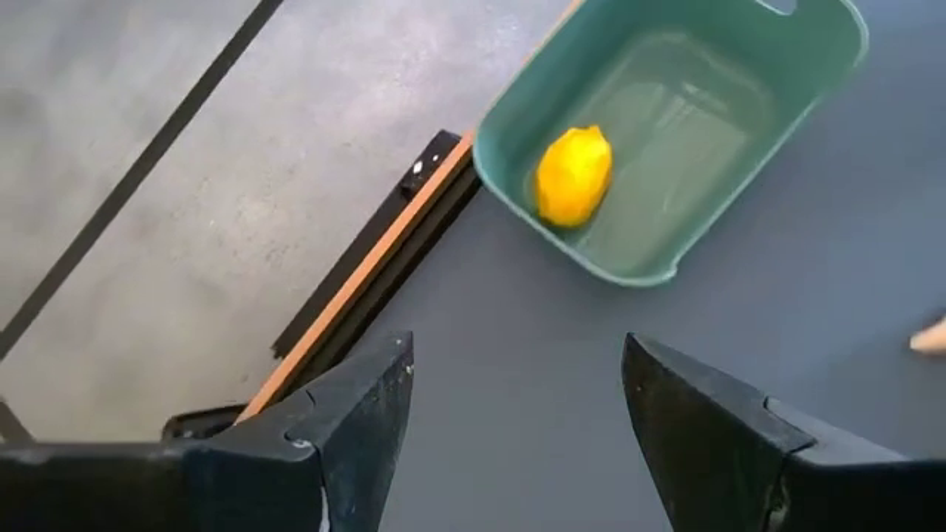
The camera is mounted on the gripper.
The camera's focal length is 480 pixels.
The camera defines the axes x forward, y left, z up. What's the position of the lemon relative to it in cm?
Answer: (30.1, -6.0, 6.1)
